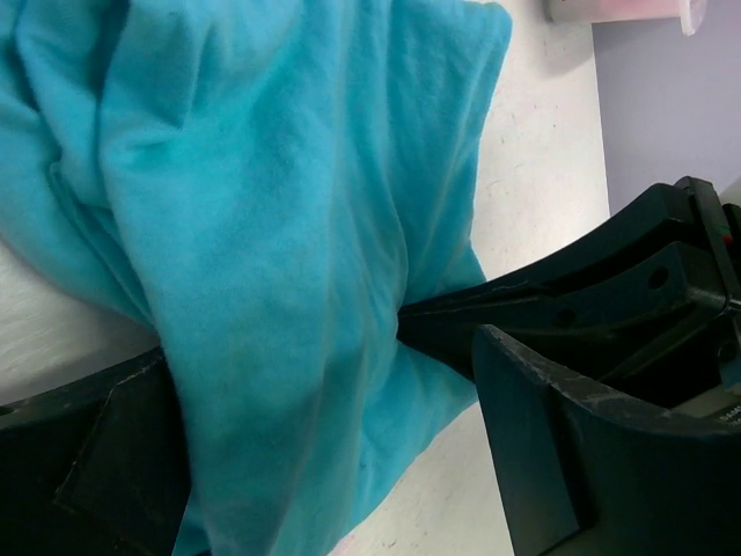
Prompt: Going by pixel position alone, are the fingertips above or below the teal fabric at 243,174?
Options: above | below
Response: below

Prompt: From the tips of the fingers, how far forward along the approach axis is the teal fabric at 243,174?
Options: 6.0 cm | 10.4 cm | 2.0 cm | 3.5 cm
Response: 2.0 cm

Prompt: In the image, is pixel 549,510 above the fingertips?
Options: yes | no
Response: no

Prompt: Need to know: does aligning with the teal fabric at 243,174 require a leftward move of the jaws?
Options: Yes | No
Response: Yes

